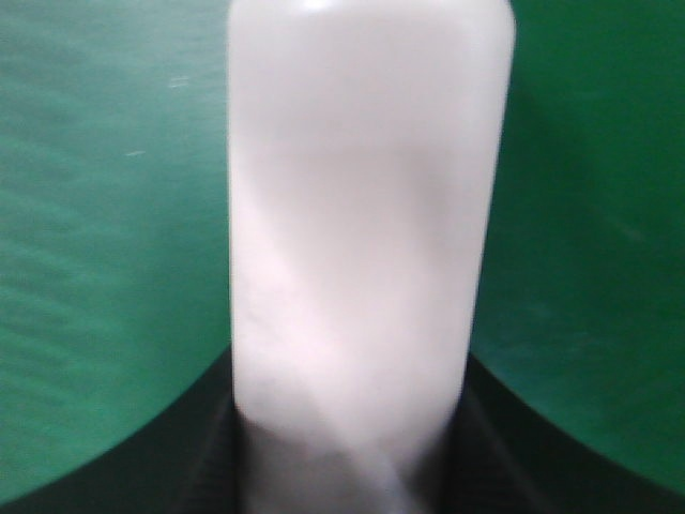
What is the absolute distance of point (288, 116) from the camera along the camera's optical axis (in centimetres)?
7.5

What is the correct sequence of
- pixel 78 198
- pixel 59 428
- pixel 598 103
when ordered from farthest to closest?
pixel 59 428, pixel 78 198, pixel 598 103

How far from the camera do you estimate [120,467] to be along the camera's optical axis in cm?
7.0

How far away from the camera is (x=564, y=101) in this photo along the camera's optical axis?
0.555 feet

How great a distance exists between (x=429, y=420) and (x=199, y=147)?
12.8 centimetres

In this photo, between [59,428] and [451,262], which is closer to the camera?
[451,262]

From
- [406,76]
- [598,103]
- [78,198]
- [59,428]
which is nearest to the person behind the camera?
[406,76]

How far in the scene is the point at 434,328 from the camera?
0.087 m

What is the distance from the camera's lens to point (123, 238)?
0.197 m

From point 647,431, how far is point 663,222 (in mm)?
84

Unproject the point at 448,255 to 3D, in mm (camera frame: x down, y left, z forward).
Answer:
(3, -17, 84)

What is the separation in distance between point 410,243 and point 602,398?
0.162 meters

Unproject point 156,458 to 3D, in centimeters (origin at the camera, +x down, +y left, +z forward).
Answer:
(3.0, 2.5, 7.3)

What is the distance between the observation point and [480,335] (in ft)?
0.650

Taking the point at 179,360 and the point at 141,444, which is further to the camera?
the point at 179,360

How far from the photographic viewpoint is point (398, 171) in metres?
0.076

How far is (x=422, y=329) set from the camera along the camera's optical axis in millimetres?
86

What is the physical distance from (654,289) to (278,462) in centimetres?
15.3

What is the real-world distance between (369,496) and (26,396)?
0.191m

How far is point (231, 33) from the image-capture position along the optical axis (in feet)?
0.251

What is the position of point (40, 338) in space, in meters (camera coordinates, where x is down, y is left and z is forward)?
(0.040, 0.121, 0.214)

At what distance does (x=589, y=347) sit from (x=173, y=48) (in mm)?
179
